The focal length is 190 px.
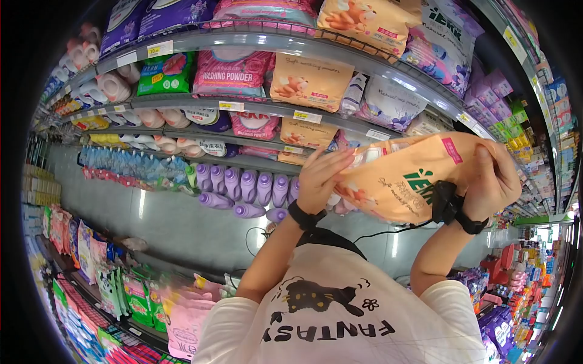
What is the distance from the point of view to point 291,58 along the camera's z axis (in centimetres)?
40.7

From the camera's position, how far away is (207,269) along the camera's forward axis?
1.293 metres

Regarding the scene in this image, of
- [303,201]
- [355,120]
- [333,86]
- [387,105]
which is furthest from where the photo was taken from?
[355,120]

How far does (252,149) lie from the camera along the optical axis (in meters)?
1.152

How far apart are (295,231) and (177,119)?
0.920 metres

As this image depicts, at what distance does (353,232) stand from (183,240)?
1.417 metres

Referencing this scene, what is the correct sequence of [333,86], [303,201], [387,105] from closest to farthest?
1. [303,201]
2. [333,86]
3. [387,105]

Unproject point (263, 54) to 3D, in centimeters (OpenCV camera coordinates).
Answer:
(-14.8, -43.5, 46.5)

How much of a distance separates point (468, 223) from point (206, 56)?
2.603 ft

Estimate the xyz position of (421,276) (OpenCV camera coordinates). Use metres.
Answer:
(0.217, 0.166, 0.289)

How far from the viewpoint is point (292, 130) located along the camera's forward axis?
78.2 centimetres

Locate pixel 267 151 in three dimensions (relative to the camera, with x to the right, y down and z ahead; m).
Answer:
(-0.268, -0.249, 1.141)

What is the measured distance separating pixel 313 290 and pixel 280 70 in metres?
0.518

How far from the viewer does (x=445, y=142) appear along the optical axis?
15.6cm

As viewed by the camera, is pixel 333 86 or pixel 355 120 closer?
pixel 333 86

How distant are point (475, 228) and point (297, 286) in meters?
0.277

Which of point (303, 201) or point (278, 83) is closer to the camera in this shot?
point (303, 201)

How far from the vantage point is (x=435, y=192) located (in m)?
0.218

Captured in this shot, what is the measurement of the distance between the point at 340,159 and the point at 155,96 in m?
0.784

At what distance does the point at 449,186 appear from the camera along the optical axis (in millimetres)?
205

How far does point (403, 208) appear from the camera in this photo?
0.292 meters

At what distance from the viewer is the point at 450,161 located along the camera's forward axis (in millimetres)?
182
